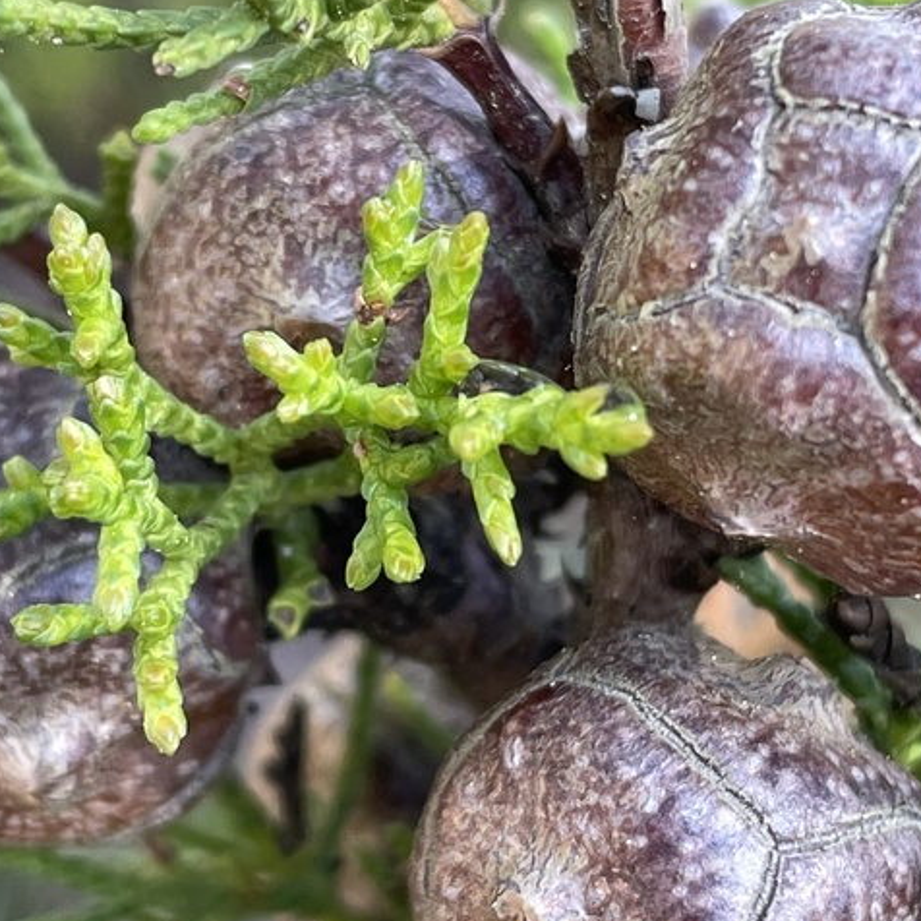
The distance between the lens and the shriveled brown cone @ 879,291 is 0.081m.
